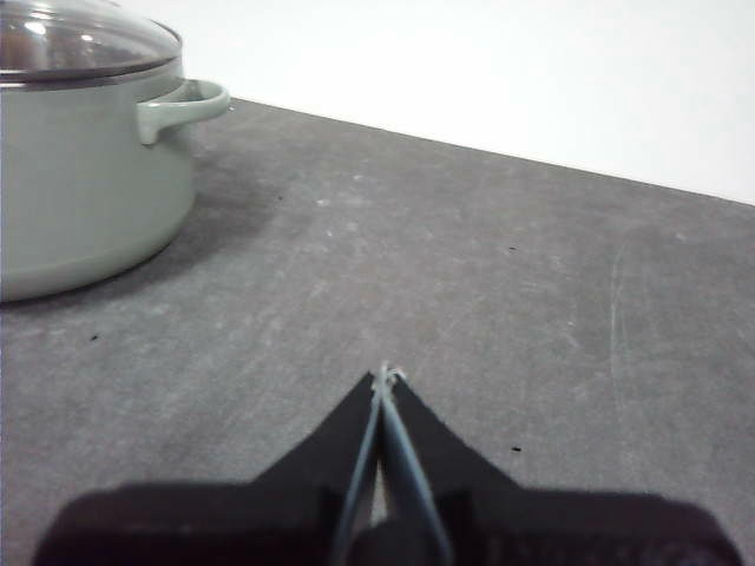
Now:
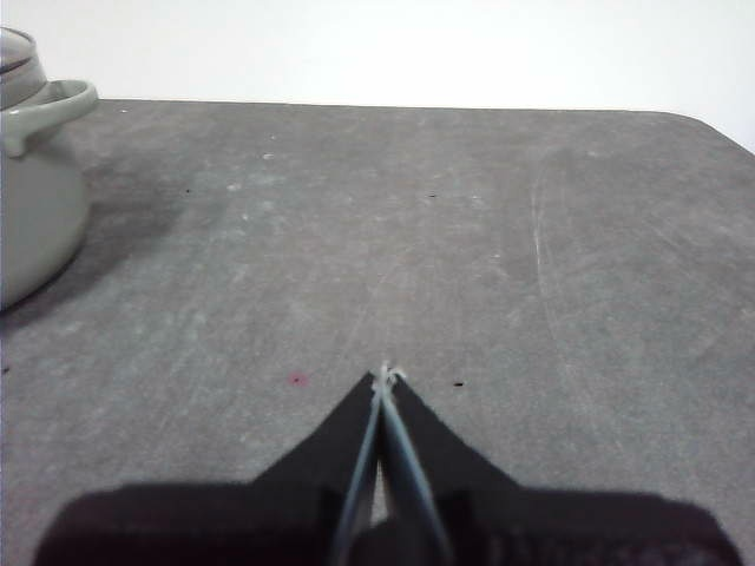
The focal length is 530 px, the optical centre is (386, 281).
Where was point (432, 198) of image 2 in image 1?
[511, 251]
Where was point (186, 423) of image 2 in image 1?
[250, 427]
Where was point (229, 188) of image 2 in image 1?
[318, 202]
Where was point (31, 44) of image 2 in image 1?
[179, 44]
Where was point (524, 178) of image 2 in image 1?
[607, 248]
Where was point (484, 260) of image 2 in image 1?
[556, 324]
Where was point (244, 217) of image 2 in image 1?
[329, 234]
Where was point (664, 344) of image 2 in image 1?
[733, 454]
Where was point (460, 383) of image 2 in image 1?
[518, 448]
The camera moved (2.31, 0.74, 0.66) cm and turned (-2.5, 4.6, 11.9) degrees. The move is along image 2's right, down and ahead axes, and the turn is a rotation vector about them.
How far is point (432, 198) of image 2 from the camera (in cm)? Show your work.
Same point in image 1: (511, 251)
Lens distortion: small
With the camera's turn undone = (511, 251) rotated by (2.5, -4.6, -11.9) degrees = (456, 208)
Shift in x = 456 - 432 = 24 px
Pixels from centre = 456 - 386 = 70 px
Depth = (focal length * move right - pixels from centre * move ahead) / shift = (530 * 2.31 - 70 * 0.66) / 24 = (1224.3 - 46.2) / 24 = 1178.1 / 24 = 49.1 cm
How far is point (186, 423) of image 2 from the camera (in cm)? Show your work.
Same point in image 1: (250, 427)
Lens distortion: small
With the camera's turn undone = (250, 427) rotated by (2.5, -4.6, -11.9) degrees = (237, 435)
Shift in x = 237 - 186 = 51 px
Pixels from centre = 237 - 386 = -149 px
Depth = (focal length * move right - pixels from centre * move ahead) / shift = (530 * 2.31 - (-149) * 0.66) / 51 = (1224.3 - (-98.34)) / 51 = 1322.64 / 51 = 25.9 cm
